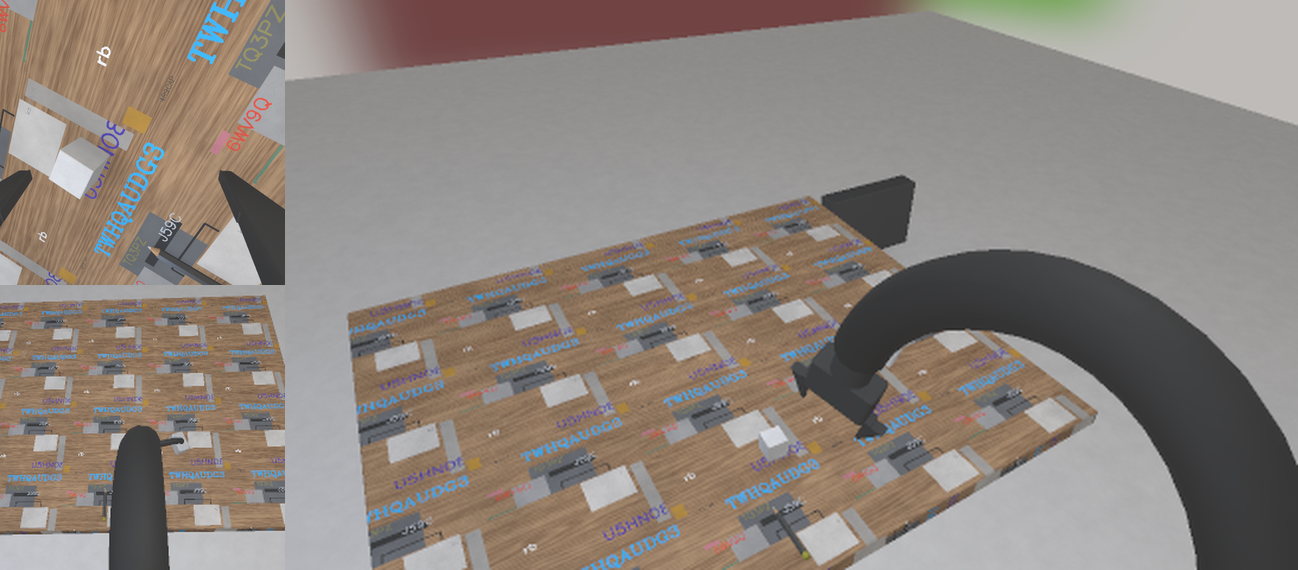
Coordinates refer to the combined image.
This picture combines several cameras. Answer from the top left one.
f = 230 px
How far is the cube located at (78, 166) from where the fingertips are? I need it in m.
0.082 metres
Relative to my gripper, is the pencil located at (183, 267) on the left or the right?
right
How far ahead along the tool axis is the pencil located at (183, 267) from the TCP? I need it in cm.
4.3 centimetres
